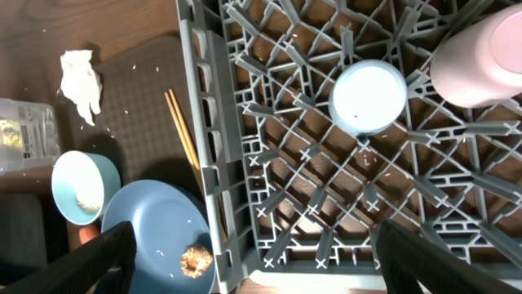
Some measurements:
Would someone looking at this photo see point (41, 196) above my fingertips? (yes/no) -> yes
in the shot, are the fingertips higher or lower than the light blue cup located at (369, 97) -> lower
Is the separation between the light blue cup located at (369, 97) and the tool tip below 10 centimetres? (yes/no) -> no
